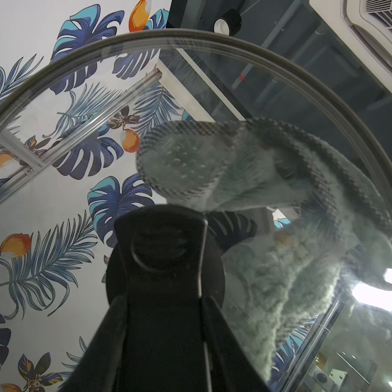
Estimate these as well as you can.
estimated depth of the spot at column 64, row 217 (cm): 66.5
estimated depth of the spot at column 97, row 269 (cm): 67.9
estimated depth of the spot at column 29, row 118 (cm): 50.1
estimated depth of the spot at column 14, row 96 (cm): 12.6
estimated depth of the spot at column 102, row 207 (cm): 71.2
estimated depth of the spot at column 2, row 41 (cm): 32.0
